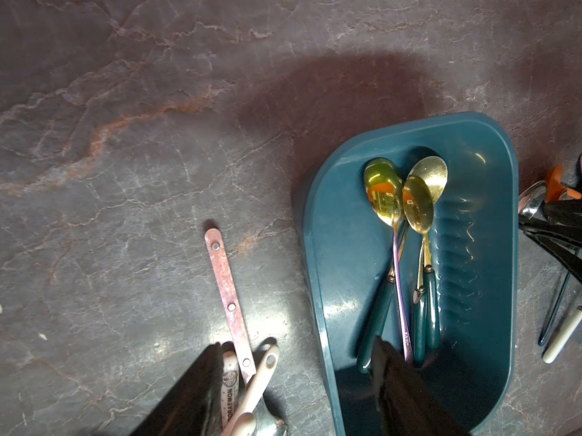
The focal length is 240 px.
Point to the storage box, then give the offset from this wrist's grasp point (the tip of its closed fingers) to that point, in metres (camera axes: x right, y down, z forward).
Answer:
(481, 264), offset (0.165, -0.011, 0.115)

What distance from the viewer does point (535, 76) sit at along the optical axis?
24.4cm

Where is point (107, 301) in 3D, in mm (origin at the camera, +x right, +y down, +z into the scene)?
(-127, 54, 175)

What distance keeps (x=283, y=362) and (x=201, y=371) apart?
16.0cm

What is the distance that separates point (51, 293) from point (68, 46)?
5.68 inches

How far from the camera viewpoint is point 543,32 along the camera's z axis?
23.7 centimetres

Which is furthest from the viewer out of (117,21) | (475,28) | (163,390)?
(475,28)

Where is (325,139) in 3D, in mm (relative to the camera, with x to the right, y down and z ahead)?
(28, -59, 196)

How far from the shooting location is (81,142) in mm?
156

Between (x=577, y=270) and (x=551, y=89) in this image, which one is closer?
(x=577, y=270)

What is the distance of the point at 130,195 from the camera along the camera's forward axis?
0.551ft

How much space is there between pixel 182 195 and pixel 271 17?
133mm

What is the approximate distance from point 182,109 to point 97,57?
52mm

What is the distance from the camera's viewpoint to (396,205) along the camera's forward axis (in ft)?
0.678

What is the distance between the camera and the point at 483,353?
22.6 cm

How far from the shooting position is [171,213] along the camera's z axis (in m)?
0.176

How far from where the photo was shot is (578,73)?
10.19 inches

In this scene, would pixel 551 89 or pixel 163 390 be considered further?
pixel 551 89
